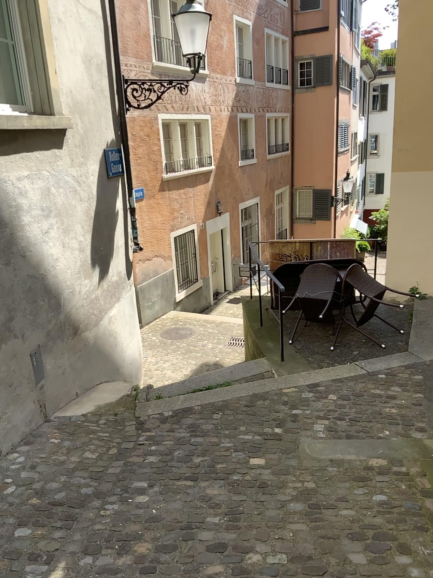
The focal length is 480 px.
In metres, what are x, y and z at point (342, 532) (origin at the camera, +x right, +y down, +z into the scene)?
(0.62, 1.22, 2.38)

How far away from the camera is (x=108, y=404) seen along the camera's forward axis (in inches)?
175

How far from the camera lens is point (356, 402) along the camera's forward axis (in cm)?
412

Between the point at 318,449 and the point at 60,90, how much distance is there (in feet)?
11.8

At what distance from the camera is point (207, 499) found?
9.12ft

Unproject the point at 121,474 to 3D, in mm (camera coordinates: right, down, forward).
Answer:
(-625, 1219, 3141)

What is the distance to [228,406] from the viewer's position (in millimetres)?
4266

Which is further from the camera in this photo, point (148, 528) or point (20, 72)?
point (20, 72)

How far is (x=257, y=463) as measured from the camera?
3.20 meters

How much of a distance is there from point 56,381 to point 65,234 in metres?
1.29

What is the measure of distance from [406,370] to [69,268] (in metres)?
3.36

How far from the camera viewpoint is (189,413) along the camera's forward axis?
4.20 metres

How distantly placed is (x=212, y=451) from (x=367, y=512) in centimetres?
121

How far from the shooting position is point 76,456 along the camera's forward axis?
3.40m

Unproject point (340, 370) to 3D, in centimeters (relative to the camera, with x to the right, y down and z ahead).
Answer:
(123, 83, 482)

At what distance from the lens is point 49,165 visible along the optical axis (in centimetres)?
396

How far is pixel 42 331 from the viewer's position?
3963 mm

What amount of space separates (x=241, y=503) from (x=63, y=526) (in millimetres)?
976

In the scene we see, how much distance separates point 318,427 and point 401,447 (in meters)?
0.67
